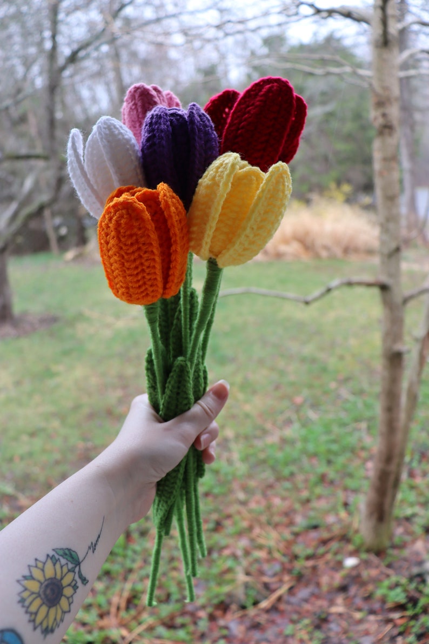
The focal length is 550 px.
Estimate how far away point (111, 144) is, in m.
0.37
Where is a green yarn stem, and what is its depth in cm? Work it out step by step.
Location: (173, 400)
Edges: (188, 256), (188, 601)
Apparent size = 601 - 256 = 345 px
Real size ≈ 28.2 cm
Distance = focal length · real size / apparent size = 550 · 28.2 / 345 = 45.0 cm
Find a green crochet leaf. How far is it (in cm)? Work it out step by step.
Location: (168, 411)
Edges: (163, 531), (181, 356)
Apparent size = √((181 - 163)² + (531 - 356)²) = 176 px
Real size ≈ 14.3 cm
Distance = focal length · real size / apparent size = 550 · 14.3 / 176 = 44.7 cm
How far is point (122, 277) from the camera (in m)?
0.37
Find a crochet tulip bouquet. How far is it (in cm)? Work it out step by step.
Location: (175, 220)
Edges: (152, 603), (195, 104)
Apparent size = √((195 - 152)² + (603 - 104)²) = 501 px
Real size ≈ 34.6 cm
Distance = focal length · real size / apparent size = 550 · 34.6 / 501 = 38.0 cm
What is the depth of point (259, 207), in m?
0.37
